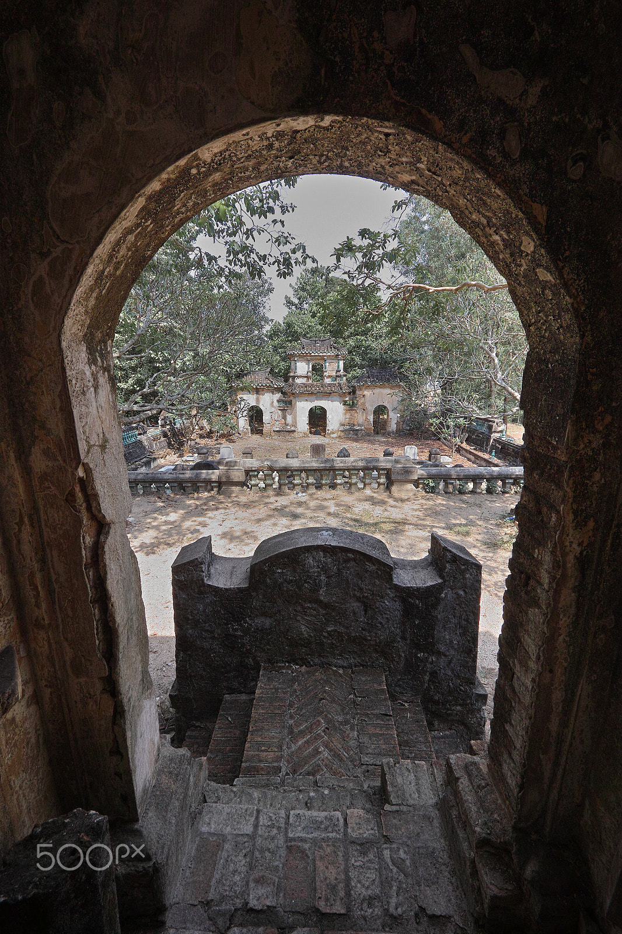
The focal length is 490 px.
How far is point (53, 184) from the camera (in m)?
1.473
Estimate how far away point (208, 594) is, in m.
2.914
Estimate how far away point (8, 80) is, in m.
1.438
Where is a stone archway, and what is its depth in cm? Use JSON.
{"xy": [244, 172], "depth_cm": 176.5}
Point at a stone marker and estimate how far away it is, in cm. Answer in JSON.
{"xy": [337, 605], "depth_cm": 296.0}
